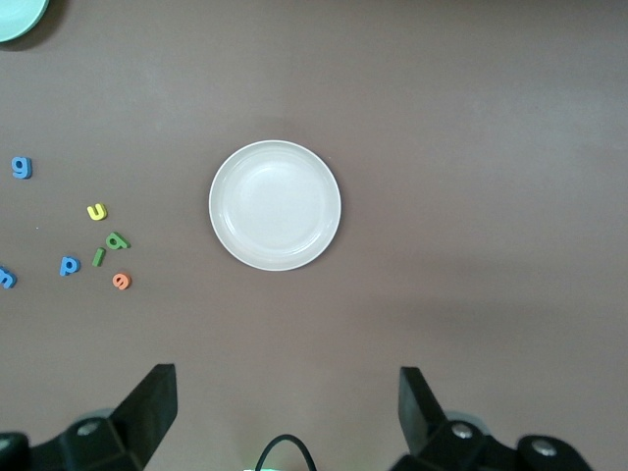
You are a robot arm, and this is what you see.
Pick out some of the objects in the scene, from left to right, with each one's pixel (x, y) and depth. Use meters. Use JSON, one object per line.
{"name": "blue plastic letter", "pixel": [8, 280], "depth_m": 0.622}
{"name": "blue plastic letter", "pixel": [22, 166], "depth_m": 0.585}
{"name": "blue plastic letter", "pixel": [70, 265], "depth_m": 0.618}
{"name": "yellow plastic letter", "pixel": [98, 212], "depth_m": 0.597}
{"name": "orange plastic letter", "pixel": [122, 281], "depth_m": 0.618}
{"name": "white plate", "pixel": [275, 205], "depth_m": 0.592}

